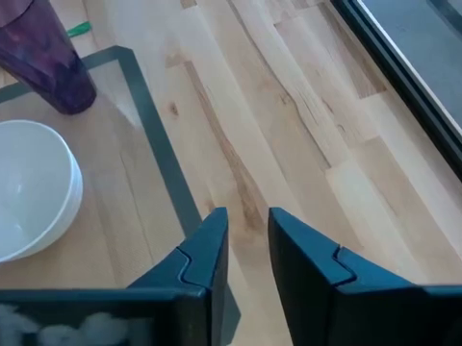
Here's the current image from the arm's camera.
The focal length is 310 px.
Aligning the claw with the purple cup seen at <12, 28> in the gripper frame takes 20.1 cm left and 7.8 cm up.
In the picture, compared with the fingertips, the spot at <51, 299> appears lower.
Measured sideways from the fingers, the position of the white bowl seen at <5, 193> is 26.3 cm left.
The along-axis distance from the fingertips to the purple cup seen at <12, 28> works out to 20.9 cm.
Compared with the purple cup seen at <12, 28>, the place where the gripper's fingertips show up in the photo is lower.
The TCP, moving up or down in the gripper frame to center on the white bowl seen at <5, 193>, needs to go 9.4 cm down.
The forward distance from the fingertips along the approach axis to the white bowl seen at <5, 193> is 22.9 cm.
